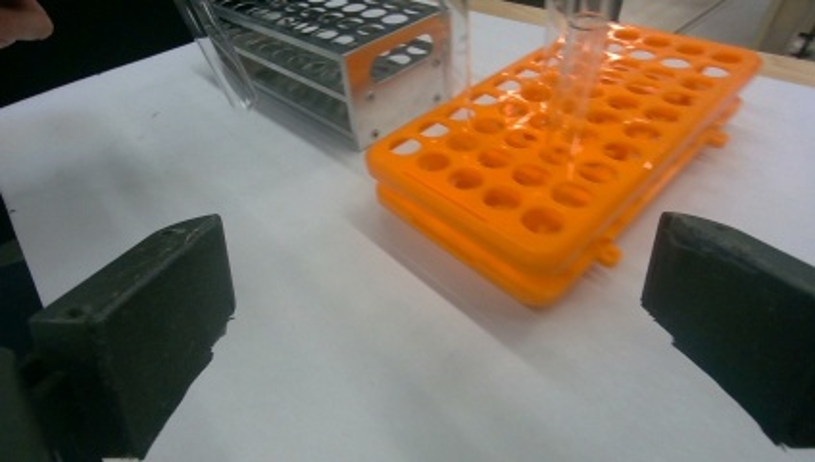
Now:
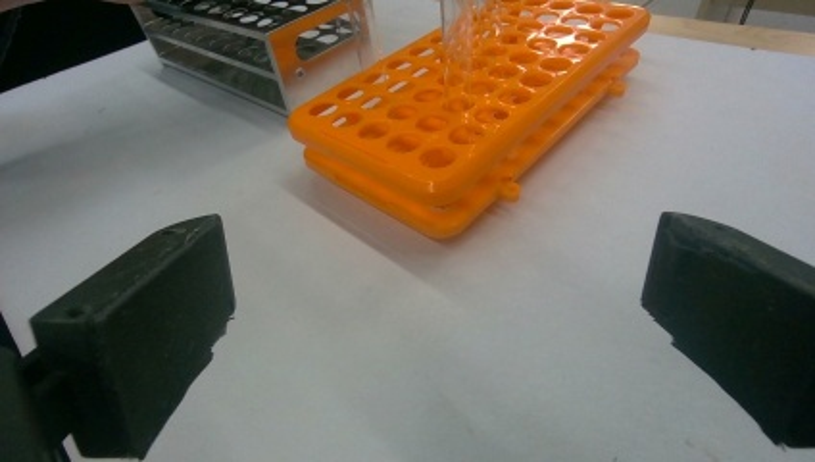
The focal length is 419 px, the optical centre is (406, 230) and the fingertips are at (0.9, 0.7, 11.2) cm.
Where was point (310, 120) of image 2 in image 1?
[391, 158]
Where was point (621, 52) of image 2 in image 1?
[729, 100]
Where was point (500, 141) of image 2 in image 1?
[612, 204]
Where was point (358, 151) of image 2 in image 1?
[450, 202]
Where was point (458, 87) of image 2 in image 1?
[556, 133]
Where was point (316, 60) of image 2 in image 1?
[388, 82]
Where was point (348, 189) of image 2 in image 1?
[427, 235]
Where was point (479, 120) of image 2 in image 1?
[584, 176]
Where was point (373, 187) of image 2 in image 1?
[460, 240]
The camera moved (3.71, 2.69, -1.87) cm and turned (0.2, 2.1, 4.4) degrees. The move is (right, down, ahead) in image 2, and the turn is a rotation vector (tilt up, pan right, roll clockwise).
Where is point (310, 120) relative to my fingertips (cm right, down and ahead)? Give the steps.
Match in image 1: (391, 158)
Lens distortion: small
Without the rotation = (391, 158) rotated by (-0.2, -2.1, -4.4) degrees = (370, 161)
Disparity in x = 370 - 310 = 60 px
Pixels from centre = 370 - 406 = -36 px
Depth = (focal length * move right - pixels from centre * move ahead) / disparity = (419 * 3.71 - (-36) * (-1.87)) / 60 = (1554.49 - 67.32) / 60 = 1487.17 / 60 = 24.8 cm
Right of the camera = (x - centre x) * depth / focal length = (310 - 406) * 24.8 / 419 = -5.7 cm
Down from the camera = (y - centre y) * depth / focal length = (120 - 230) * 24.8 / 419 = -6.5 cm
From the fingertips = (right, down, depth) - fingertips = (-5.7, -6.5, 24.8) - (0.9, 0.7, 11.2) = (-6.6, -7.2, 13.6) cm
Would closing now pinch that exact spot? no
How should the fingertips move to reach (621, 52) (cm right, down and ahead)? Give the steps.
Match in image 1: (729, 100)
Lens distortion: small
Without the rotation = (729, 100) rotated by (-0.2, -2.1, -4.4) degrees = (694, 82)
Disparity in x = 694 - 621 = 73 px
Pixels from centre = 694 - 406 = 288 px
Depth = (focal length * move right - pixels from centre * move ahead) / disparity = (419 * 3.71 - 288 * (-1.87)) / 73 = (1554.49 - (-538.56)) / 73 = 2093.05 / 73 = 28.7 cm
Right of the camera = (x - centre x) * depth / focal length = (621 - 406) * 28.7 / 419 = 14.7 cm
Down from the camera = (y - centre y) * depth / focal length = (52 - 230) * 28.7 / 419 = -12.2 cm
From the fingertips = (right, down, depth) - fingertips = (14.7, -12.2, 28.7) - (0.9, 0.7, 11.2) = (13.8, -12.9, 17.5) cm
Would closing now pinch that exact spot? no
